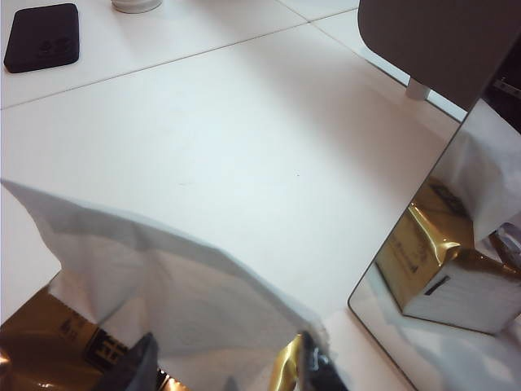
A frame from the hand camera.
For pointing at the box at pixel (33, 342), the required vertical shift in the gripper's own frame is down.
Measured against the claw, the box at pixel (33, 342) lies left.
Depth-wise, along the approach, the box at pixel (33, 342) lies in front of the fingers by 4.2 centimeters.
